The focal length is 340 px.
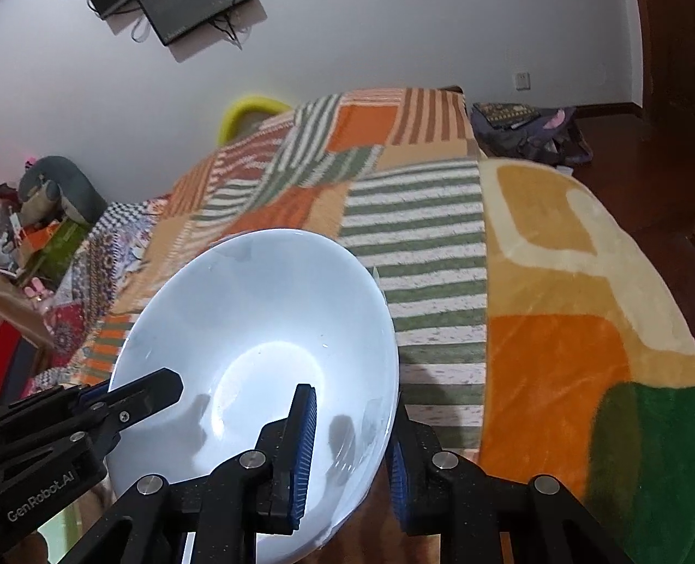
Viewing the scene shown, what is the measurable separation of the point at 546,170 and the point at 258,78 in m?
1.310

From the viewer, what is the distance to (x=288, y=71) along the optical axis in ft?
3.920

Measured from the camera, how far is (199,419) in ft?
0.511

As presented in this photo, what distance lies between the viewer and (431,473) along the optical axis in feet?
0.229

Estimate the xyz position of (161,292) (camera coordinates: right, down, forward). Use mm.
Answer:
(-98, 4, 159)

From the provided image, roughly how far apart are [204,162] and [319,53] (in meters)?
0.814

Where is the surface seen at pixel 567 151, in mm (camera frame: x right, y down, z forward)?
(880, -551, 1084)

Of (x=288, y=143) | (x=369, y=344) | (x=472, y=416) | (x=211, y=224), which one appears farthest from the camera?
(x=288, y=143)

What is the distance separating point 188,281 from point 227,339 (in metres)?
0.038

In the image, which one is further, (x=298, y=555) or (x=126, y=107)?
(x=126, y=107)

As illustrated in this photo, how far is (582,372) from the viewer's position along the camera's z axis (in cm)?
14.9

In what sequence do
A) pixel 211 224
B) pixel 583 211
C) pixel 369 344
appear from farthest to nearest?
pixel 211 224
pixel 583 211
pixel 369 344

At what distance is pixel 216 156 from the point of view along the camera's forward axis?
0.716m

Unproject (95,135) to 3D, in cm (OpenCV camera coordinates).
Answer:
(-119.6, -74.4, 117.5)

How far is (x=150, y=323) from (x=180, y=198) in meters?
0.661

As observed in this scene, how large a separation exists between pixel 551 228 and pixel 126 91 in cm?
164.0

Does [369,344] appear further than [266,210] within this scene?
No

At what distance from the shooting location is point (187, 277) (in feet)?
0.539

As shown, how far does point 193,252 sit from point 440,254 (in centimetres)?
34.9

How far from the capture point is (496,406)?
15.6 centimetres

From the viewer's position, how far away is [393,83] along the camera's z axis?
128.1 cm

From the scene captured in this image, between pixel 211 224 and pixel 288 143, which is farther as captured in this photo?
pixel 288 143

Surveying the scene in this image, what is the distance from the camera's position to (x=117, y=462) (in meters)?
0.120
